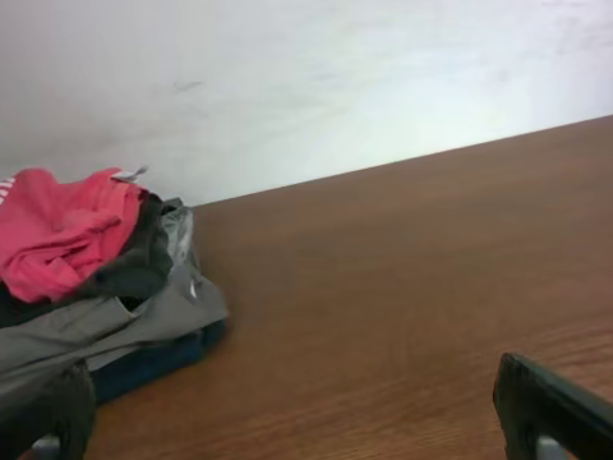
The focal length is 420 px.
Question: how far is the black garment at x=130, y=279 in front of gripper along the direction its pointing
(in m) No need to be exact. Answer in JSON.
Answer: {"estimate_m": 0.19}

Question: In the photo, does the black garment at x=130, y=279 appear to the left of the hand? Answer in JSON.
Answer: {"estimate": true}

